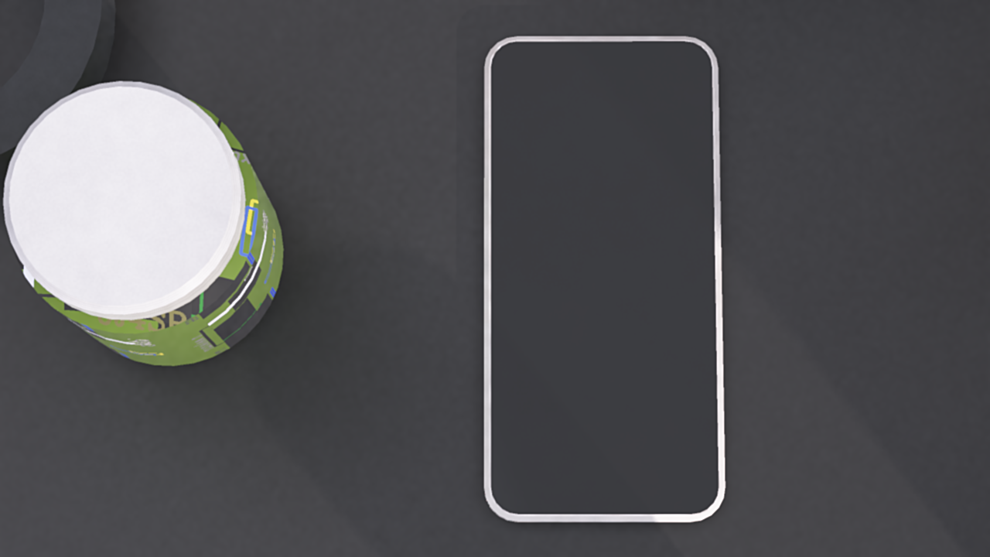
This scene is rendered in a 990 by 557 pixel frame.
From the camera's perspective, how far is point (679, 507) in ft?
2.218

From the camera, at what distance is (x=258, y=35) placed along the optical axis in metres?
0.708

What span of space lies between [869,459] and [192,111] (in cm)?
23.6

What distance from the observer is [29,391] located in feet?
2.264

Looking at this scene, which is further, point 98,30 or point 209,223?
point 98,30

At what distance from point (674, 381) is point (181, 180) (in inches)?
6.76

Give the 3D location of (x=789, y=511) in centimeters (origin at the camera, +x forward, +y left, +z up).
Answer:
(68.4, -9.0, -7.1)

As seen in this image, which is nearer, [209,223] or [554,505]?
[209,223]

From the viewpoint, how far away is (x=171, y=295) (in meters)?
0.595

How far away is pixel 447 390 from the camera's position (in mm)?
690

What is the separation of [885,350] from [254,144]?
0.681 ft

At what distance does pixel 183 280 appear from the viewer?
59.5 centimetres

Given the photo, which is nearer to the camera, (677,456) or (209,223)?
(209,223)

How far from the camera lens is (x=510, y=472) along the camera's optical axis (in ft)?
2.223

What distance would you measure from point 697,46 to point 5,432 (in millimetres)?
245

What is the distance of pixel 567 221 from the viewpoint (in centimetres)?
69.0

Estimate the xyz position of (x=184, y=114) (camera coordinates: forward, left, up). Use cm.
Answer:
(60.2, 8.4, 4.4)

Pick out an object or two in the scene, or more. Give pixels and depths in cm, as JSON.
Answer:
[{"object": "jar", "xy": [143, 223], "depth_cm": 59.7}]
